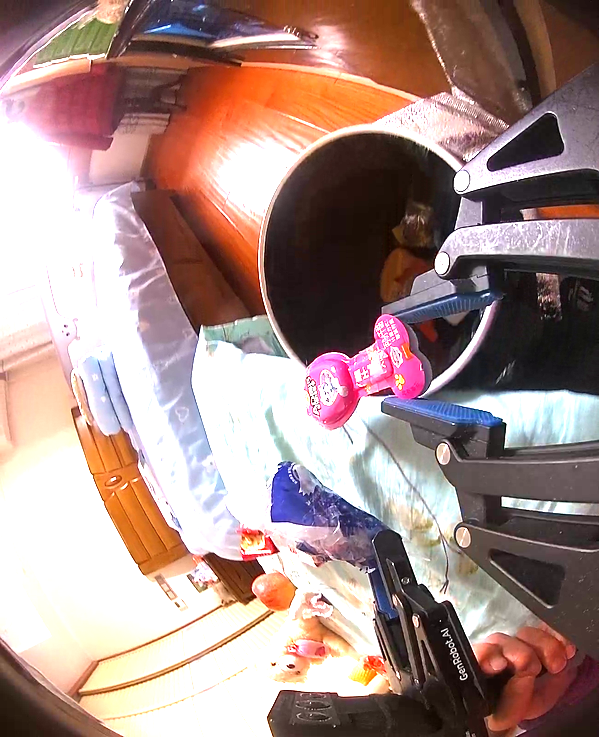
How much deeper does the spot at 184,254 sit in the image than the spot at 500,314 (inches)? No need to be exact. The difference in camera distance, the spot at 184,254 minus the spot at 500,314, is 34 inches.
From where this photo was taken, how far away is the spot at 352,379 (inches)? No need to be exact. Along the camera's viewing axis, the spot at 352,379 is 6 inches out.
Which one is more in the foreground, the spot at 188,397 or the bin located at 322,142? Weighing the spot at 188,397 against the bin located at 322,142 for camera distance, the nearer is the bin located at 322,142.
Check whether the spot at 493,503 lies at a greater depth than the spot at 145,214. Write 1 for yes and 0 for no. 0
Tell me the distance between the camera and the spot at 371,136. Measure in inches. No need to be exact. The distance from the camera to the spot at 371,136 is 6 inches.
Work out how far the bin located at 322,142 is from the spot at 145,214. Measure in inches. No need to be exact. Going straight from the bin located at 322,142 to the spot at 145,214 covers 52 inches.
